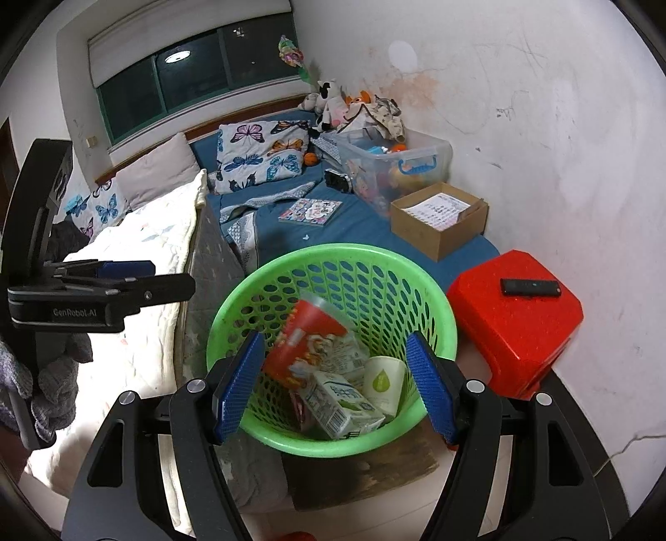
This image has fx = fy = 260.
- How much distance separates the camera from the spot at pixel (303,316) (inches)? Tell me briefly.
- Roughly 12.2 inches.
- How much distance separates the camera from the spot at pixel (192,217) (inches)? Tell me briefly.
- Roughly 16.9 inches.
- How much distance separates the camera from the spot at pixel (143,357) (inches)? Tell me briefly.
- Roughly 8.1 inches.
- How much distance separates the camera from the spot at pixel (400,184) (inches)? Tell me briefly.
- Roughly 31.1 inches.
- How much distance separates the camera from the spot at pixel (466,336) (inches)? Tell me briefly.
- Roughly 18.8 inches.
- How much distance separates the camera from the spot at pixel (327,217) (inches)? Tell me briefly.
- Roughly 36.6 inches.
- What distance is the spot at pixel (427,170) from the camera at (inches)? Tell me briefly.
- 30.5 inches, roughly.
